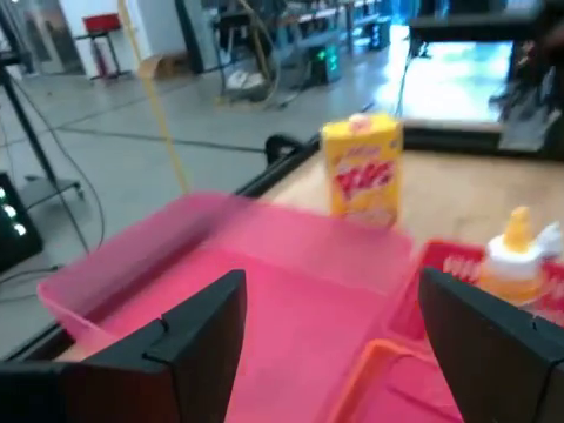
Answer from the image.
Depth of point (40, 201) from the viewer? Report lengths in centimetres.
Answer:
259.0 cm.
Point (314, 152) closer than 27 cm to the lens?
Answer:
No.
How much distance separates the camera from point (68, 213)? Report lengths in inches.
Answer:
99.7 in.
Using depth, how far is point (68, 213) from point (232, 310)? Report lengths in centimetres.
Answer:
281.0 cm.
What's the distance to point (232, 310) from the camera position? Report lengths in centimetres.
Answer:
8.9 cm.
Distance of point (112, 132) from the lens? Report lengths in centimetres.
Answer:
416.7 cm.
